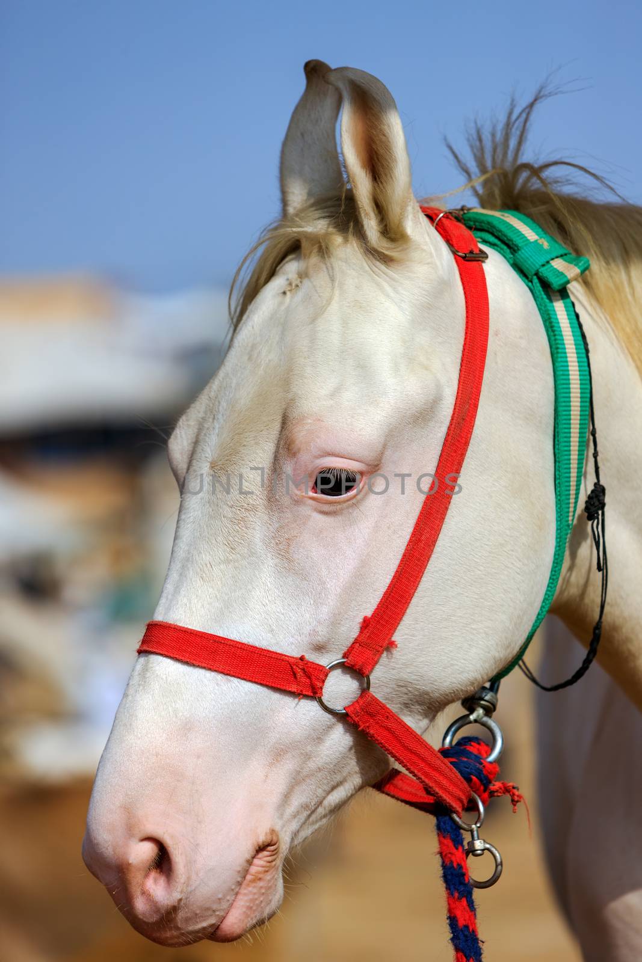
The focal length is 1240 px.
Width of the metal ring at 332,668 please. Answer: 1.5 in.
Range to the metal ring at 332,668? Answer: 35.4 in.
